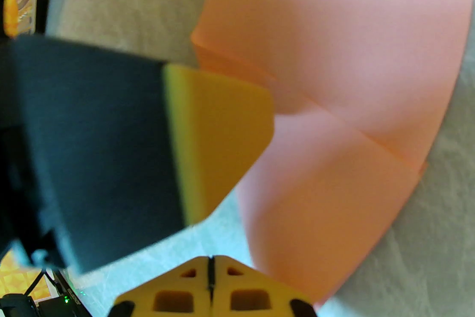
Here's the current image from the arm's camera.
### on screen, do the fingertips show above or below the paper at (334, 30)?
below

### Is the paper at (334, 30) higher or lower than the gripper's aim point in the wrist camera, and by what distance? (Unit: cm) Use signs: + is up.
7.2

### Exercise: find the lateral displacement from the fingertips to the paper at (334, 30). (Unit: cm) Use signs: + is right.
3.7

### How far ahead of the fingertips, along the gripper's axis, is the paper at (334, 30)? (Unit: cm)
2.5

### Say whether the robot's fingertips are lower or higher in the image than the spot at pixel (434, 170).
lower

